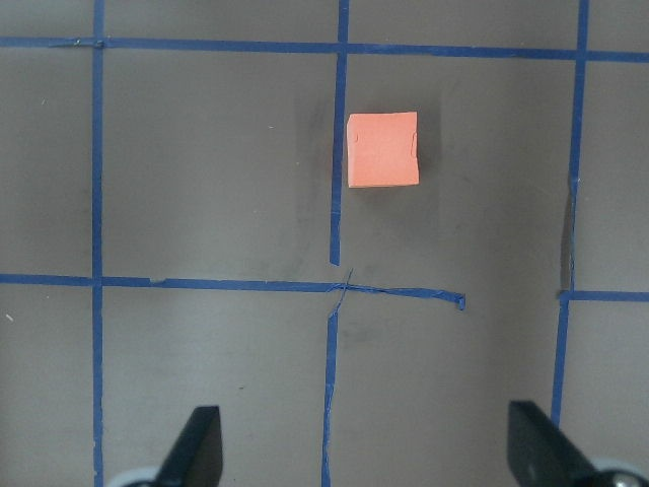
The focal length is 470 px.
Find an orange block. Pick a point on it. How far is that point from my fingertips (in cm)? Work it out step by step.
Where the fingertips would meet: pixel (361, 414), depth ~ 16.0 cm
Orange block: pixel (381, 139), depth ~ 41.3 cm
Forward = object depth - fingertip depth = 41.3 - 16.0 = 25.3 cm
Right of the fingertips ~ 3.7 cm
Down from the fingertips ~ -15.0 cm
Distance = sqrt(forward**2 + right**2 + down**2) = sqrt(25.3**2 + 3.7**2 + (-15.0)**2) = 29.6 cm
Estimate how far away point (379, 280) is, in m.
0.481
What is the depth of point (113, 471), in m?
0.501
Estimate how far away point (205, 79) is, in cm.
46.5
